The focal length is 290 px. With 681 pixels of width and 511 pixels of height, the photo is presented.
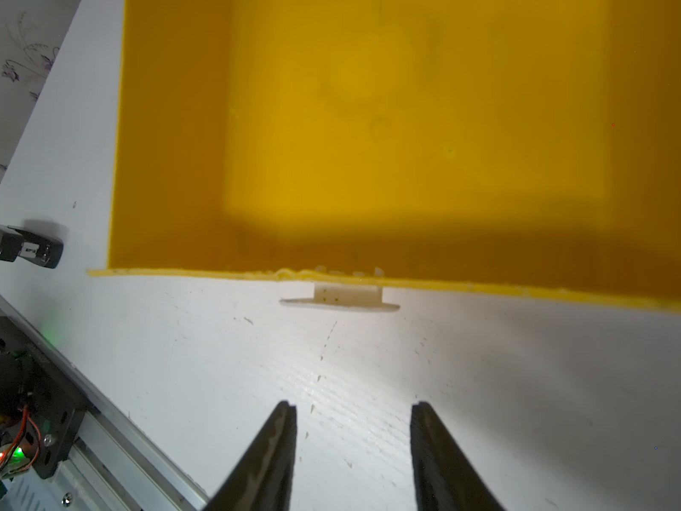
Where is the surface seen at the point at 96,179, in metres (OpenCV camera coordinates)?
(-0.278, -0.081, 0.332)

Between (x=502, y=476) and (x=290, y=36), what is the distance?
0.769 feet

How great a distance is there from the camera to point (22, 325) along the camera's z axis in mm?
332

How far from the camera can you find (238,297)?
23.0 cm

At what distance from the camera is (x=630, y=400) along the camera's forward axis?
0.441 ft

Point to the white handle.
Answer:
[341,297]

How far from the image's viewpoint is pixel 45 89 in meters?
0.424

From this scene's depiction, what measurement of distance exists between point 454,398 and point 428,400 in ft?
0.048

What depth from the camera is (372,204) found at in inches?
4.91

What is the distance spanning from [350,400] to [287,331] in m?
0.062

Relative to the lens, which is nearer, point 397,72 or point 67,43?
point 397,72

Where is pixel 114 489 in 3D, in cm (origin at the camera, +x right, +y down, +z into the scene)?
(-18.8, 18.2, 24.3)

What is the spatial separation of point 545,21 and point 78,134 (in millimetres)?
485

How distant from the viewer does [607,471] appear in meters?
0.133

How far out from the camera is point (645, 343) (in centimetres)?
13.6

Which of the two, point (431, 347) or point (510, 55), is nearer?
point (510, 55)

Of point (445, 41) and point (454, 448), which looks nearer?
point (454, 448)

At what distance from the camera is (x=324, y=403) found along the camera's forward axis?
0.189 m
